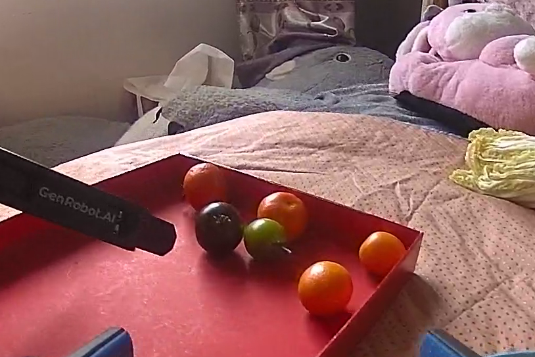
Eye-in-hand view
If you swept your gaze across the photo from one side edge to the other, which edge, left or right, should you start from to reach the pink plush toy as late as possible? left
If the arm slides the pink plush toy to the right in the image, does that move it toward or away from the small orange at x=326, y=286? away from
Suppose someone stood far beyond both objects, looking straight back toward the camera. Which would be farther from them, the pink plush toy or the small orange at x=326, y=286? the small orange
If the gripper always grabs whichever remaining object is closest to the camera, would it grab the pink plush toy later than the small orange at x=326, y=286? yes
